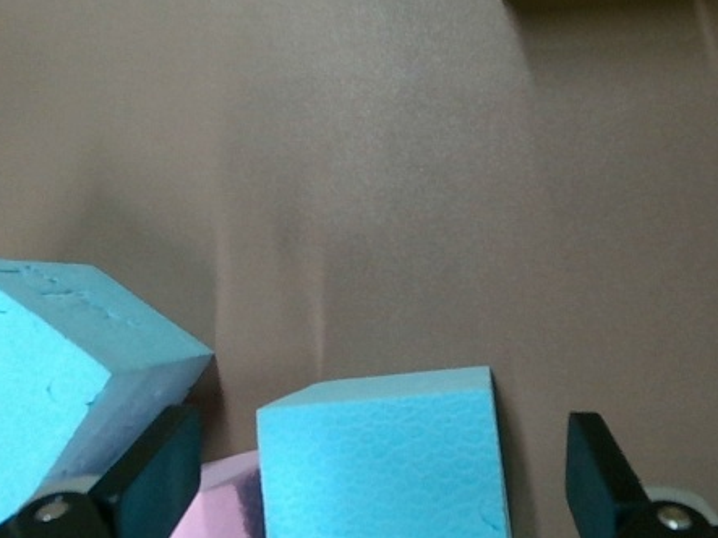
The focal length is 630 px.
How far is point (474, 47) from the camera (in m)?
0.228
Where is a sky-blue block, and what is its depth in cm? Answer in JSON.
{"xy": [383, 480], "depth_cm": 15.1}
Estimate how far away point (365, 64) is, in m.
0.233
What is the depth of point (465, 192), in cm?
22.1
